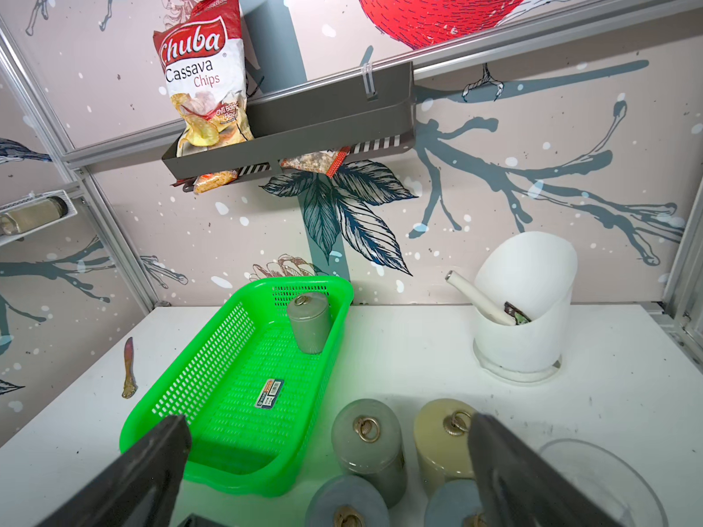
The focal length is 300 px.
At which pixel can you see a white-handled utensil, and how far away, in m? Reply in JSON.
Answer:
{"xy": [477, 297], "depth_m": 0.433}

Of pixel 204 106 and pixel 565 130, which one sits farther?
pixel 565 130

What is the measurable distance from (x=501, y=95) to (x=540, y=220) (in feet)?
0.723

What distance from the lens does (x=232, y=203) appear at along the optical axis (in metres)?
0.676

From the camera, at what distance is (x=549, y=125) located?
19.70 inches

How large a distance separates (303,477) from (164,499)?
368mm

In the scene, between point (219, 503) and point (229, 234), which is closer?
point (219, 503)

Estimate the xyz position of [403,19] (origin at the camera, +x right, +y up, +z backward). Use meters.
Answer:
(0.078, 0.349, -0.459)

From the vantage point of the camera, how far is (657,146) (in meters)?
0.489

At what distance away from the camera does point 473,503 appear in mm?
263

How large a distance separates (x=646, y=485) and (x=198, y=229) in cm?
82.3

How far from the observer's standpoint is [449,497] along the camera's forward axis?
272 mm

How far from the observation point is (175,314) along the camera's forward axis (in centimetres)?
78.0

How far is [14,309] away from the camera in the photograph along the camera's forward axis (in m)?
0.567

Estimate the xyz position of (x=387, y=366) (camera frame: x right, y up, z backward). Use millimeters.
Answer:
(60, -165, -520)

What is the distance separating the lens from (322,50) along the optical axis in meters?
0.497

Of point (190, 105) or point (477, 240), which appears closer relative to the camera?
point (190, 105)

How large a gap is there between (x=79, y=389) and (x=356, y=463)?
0.662m
